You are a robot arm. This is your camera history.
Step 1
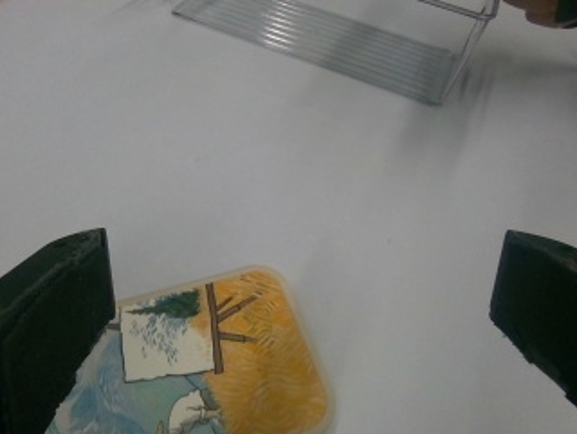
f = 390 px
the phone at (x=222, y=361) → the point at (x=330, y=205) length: 5 inches
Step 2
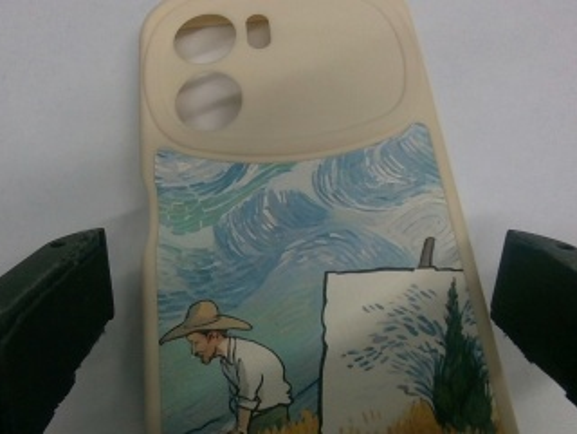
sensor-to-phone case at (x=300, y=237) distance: 4 inches
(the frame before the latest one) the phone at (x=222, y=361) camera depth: 7 inches
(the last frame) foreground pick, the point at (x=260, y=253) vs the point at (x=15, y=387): the point at (x=15, y=387)
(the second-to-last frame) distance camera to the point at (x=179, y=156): 10 inches
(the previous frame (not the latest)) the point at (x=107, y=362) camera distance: 7 inches
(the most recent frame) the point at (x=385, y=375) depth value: 4 inches
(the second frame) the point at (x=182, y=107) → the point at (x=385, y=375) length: 4 inches
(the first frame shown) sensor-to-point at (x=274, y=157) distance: 10 inches
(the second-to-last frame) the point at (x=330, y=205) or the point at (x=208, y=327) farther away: the point at (x=330, y=205)
